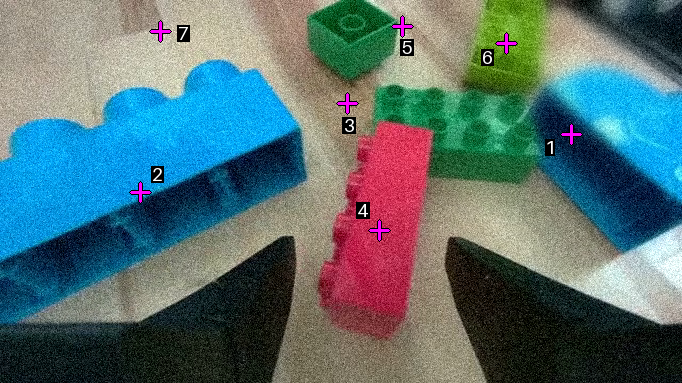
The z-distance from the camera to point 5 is 0.202 m.
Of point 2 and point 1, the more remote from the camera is point 1.
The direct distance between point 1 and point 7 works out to 0.216 m.
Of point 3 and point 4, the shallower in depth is point 4.
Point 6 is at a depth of 0.165 m.
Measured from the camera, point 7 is 0.196 m away.
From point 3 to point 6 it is 0.082 m.
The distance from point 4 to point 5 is 0.153 m.
